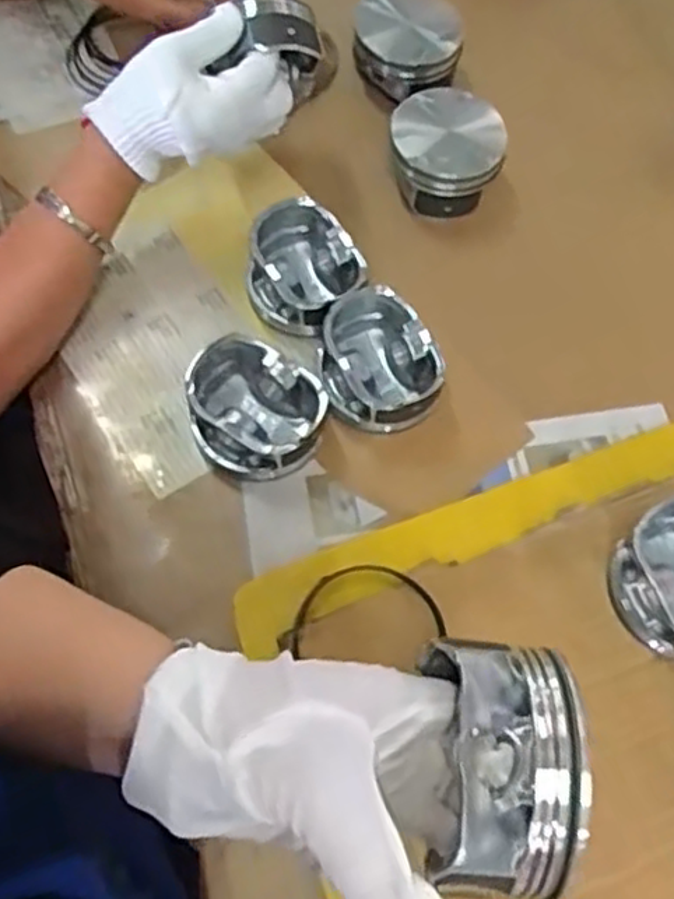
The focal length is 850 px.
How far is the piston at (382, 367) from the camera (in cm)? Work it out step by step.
Edges: (382, 285), (382, 434)
Physical size ~ 9.9 cm
Size in the image = 434 - 285 = 149 px
Depth = focal length * physical size / size in the image = 850 * 9.9 / 149 = 56.5 cm
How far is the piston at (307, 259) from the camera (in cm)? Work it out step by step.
Edges: (339, 222), (254, 311)
Physical size ~ 8.7 cm
Size in the image = sqrt((339 - 254)**2 + (311 - 222)**2) = 123 px
Depth = focal length * physical size / size in the image = 850 * 8.7 / 123 = 60.1 cm
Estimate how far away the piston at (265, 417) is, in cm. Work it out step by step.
Edges: (242, 335), (242, 482)
Physical size ~ 9.5 cm
Size in the image = 482 - 335 = 147 px
Depth = focal length * physical size / size in the image = 850 * 9.5 / 147 = 54.9 cm
